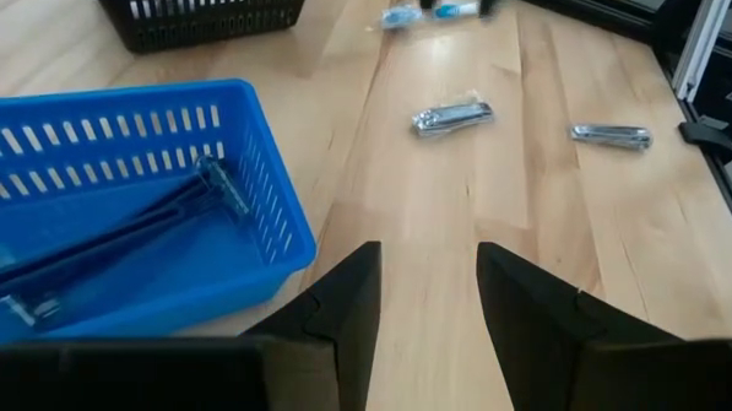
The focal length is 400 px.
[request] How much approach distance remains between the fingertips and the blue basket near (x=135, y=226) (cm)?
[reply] roughly 8.2 cm
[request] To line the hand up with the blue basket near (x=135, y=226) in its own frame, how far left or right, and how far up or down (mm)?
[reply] left 140 mm; down 27 mm
